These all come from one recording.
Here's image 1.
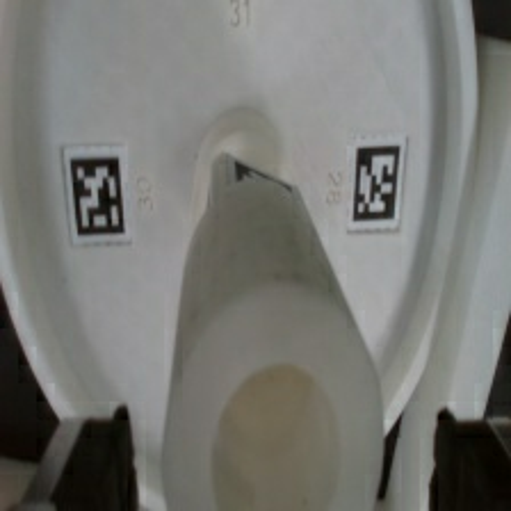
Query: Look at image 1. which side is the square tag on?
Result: Left
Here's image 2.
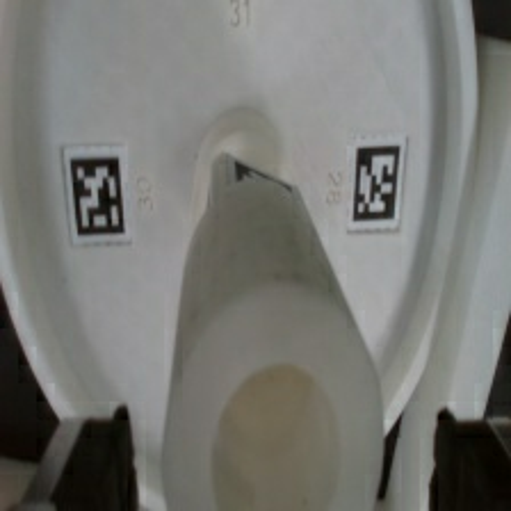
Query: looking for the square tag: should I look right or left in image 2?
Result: Left
